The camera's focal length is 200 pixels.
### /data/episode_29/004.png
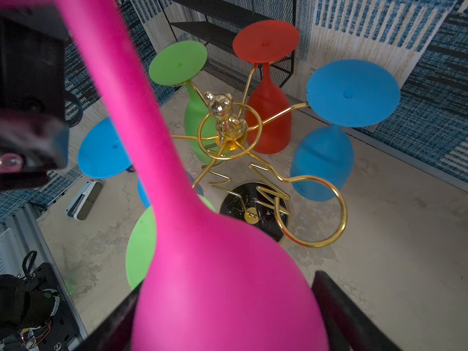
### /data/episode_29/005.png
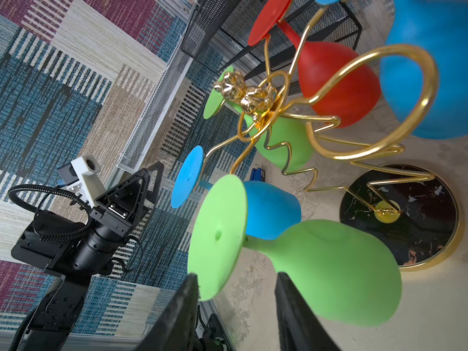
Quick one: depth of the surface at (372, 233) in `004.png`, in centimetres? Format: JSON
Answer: {"value_cm": 39.5}
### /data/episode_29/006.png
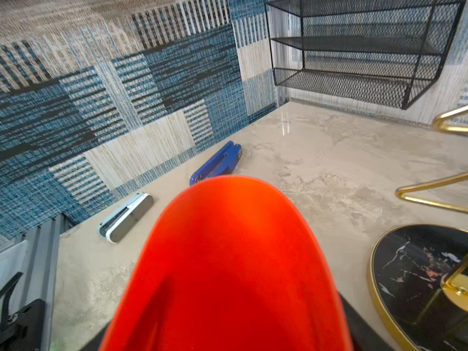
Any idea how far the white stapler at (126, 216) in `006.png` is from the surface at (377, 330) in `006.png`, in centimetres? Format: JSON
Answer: {"value_cm": 39.5}
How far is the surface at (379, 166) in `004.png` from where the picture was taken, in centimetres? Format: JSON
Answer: {"value_cm": 45.3}
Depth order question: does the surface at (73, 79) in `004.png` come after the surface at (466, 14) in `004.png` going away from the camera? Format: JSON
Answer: {"value": true}
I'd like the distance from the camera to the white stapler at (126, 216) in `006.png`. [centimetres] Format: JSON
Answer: {"value_cm": 37.3}
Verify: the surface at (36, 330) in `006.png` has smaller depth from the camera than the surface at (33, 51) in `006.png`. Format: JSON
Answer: {"value": true}
